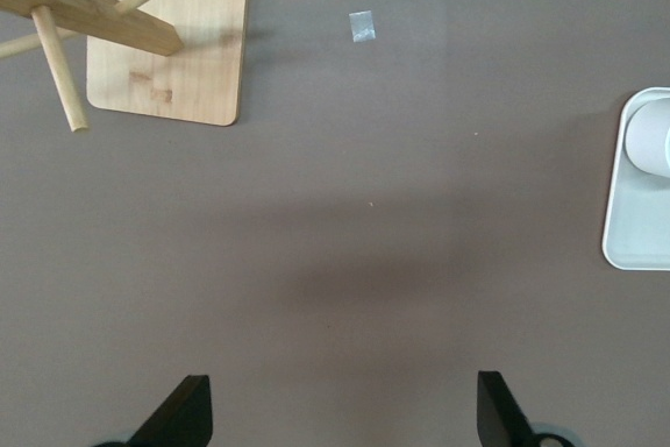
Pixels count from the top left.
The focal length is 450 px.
* **gripper advance to level with the small paper scrap:** 34.5 cm
* **Up/down to aim the jaws at the small paper scrap (camera frame):** up
